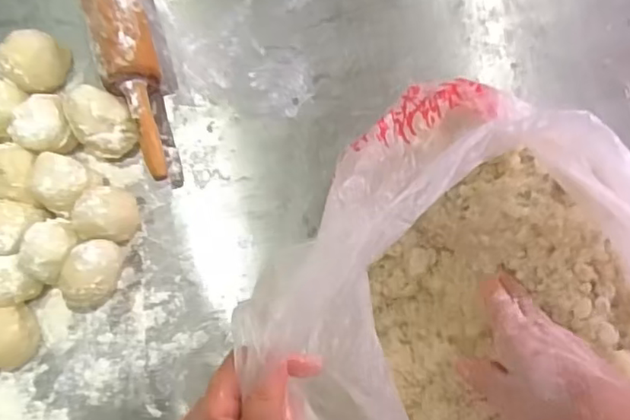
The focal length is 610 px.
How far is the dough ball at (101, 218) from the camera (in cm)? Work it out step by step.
Opposite edges: (69, 215), (140, 215)
True span ≈ 6.4 cm
Span in the image = 140 − 69 = 71 px
Distance = focal length × true span ÷ span in the image = 610 × 6.4 ÷ 71 = 55.0 cm
